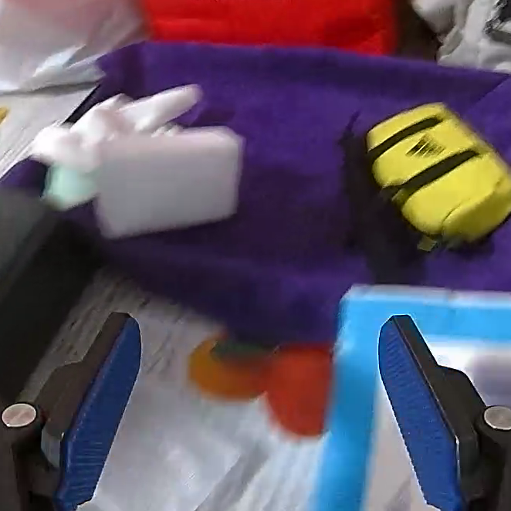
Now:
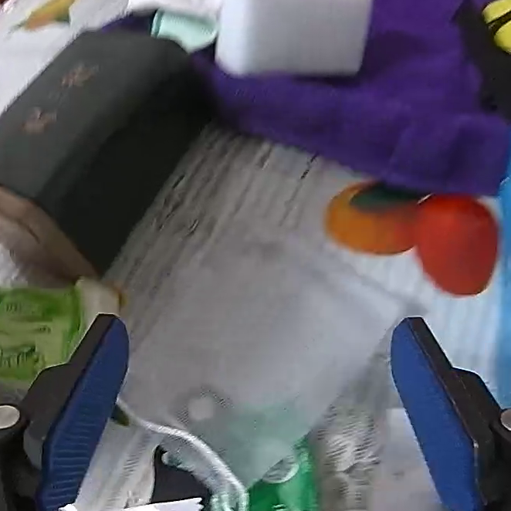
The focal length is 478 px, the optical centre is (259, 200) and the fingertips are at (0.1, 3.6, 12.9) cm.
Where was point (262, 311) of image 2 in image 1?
[132, 447]
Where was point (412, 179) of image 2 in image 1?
[269, 328]
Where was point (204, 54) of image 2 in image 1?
[87, 210]
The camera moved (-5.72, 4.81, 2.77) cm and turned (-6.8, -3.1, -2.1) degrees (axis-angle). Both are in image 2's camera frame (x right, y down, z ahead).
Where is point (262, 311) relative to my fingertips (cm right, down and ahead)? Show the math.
In image 1: (132, 447)
Lens distortion: too large to triangulate
Depth by eye ≈ 19.8 cm
Right of the camera = (x - centre x) · depth / focal length = (262 - 259) · 19.8 / 478 = 0.1 cm
Down from the camera = (y - centre y) · depth / focal length = (311 - 200) · 19.8 / 478 = 4.6 cm
From the fingertips = (right, down, depth) - fingertips = (0.1, 4.6, 19.8) - (0.1, 3.6, 12.9) = (0.0, 1.0, 6.9) cm
Would the fingertips close on that exact spot? no
